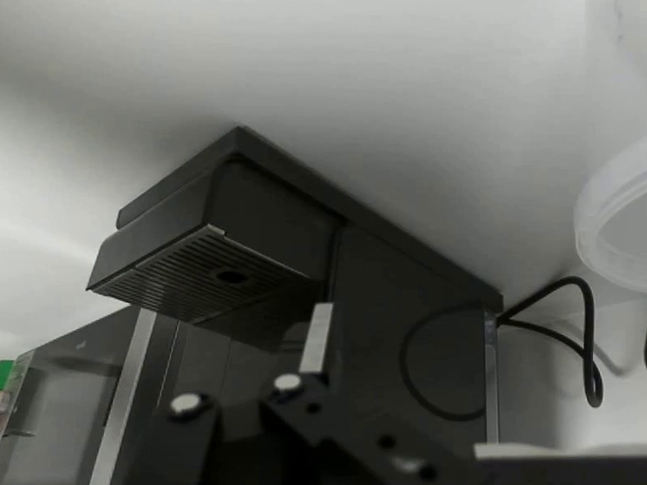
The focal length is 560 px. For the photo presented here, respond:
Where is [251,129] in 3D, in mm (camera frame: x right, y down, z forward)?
(-46, -74, 375)

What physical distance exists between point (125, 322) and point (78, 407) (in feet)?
0.339

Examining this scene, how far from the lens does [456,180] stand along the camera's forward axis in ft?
1.294

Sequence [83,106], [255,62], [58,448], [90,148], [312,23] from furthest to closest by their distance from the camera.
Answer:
[58,448]
[90,148]
[83,106]
[255,62]
[312,23]

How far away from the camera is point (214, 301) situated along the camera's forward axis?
0.432 metres

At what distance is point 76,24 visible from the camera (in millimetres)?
319

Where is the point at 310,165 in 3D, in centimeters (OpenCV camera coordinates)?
(-0.8, -5.4, 40.0)

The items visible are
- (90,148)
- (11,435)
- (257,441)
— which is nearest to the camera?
(257,441)

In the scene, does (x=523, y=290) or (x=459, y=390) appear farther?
(x=523, y=290)

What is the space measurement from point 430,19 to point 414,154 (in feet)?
0.352

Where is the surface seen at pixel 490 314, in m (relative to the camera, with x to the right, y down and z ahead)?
(0.159, 0.068, 0.517)

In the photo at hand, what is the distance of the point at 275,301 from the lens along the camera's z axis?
1.367 ft

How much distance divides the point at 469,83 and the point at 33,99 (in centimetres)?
27.2

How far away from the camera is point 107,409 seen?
56.8 cm

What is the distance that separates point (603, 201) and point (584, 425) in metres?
0.424

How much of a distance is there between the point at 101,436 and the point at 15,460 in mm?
230

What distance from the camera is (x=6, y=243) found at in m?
0.566

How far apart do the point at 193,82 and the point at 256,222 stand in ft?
0.298

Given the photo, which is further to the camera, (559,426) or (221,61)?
(559,426)

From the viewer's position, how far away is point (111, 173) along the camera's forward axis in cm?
44.0

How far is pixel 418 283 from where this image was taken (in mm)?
448

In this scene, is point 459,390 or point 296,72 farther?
point 459,390

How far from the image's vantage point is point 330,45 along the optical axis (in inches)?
12.07
